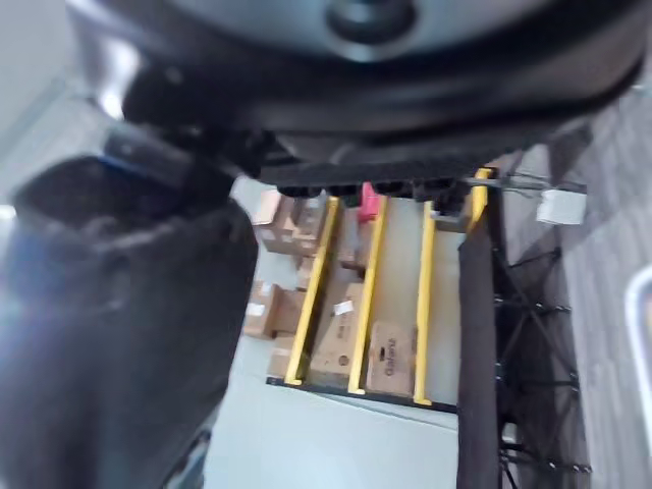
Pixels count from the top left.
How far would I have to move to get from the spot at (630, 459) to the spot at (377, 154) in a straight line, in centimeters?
approximately 136.3 centimeters
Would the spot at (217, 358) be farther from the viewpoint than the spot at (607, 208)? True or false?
false
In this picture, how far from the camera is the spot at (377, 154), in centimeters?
approximately 5.1 centimeters
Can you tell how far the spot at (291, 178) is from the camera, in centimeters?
approximately 6.4 centimeters
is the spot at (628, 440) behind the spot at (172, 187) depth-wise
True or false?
true
